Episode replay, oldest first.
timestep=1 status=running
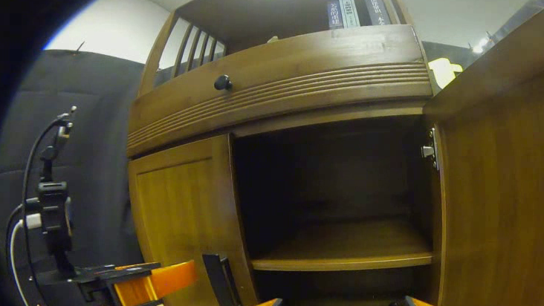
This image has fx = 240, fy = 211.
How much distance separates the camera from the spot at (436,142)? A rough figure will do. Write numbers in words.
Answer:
two hundred twenty-two millimetres
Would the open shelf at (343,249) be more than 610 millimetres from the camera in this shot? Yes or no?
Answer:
no
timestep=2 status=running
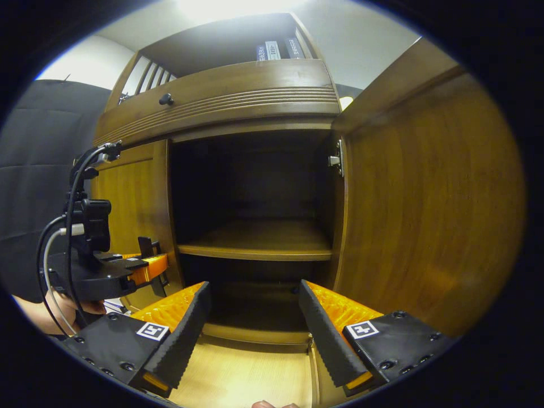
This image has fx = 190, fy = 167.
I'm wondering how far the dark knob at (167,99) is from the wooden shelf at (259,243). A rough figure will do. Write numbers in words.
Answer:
three hundred sixty-seven millimetres
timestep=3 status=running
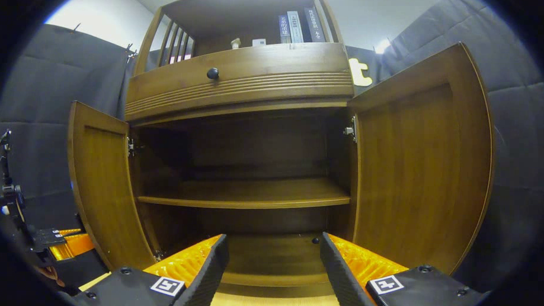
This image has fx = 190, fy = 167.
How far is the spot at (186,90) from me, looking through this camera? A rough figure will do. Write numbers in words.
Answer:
three hundred seventy-six millimetres
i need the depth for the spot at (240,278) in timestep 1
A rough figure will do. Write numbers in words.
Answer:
three hundred forty-six millimetres
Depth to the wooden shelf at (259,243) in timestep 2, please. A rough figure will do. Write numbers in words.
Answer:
three hundred fifty-nine millimetres
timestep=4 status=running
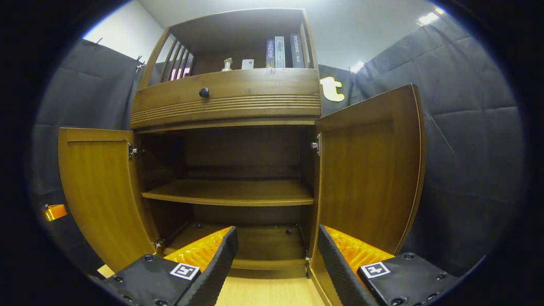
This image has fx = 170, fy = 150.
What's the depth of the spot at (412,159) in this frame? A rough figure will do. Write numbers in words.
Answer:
one hundred fifteen millimetres
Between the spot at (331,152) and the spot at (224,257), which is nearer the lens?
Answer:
the spot at (224,257)
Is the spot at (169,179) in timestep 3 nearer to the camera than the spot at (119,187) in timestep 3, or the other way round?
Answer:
the spot at (119,187) in timestep 3
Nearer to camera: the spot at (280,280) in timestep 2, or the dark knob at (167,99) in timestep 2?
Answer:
the dark knob at (167,99) in timestep 2
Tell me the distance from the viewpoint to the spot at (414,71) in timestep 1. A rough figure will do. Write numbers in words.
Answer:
two hundred sixty-two millimetres
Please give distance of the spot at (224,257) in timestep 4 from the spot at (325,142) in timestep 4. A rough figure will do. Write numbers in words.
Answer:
three hundred fifteen millimetres
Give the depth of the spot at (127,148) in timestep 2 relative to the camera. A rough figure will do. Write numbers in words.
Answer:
two hundred seventy-six millimetres
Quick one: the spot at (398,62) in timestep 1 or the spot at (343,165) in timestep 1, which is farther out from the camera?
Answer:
the spot at (343,165) in timestep 1
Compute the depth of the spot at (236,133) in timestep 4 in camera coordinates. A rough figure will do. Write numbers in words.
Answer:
eight hundred sixteen millimetres
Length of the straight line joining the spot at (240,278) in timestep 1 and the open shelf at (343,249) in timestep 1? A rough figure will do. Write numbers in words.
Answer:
one hundred eighty-nine millimetres
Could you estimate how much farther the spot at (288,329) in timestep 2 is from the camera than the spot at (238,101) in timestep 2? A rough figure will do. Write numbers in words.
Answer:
one hundred forty-six millimetres
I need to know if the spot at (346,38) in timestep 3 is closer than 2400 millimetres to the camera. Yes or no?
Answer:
yes
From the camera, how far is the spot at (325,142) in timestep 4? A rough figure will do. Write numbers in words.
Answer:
three hundred forty-six millimetres
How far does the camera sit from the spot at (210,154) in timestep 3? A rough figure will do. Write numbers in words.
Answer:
eight hundred twenty-three millimetres
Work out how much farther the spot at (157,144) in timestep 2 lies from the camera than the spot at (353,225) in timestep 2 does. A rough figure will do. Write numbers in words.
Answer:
fifty-five millimetres
